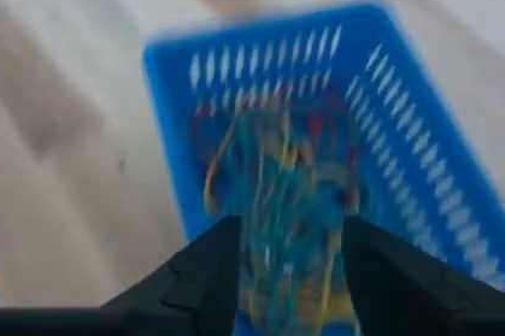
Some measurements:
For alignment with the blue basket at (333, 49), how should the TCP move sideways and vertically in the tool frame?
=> right by 2.8 cm, up by 4.0 cm
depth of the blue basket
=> roughly 19.6 cm
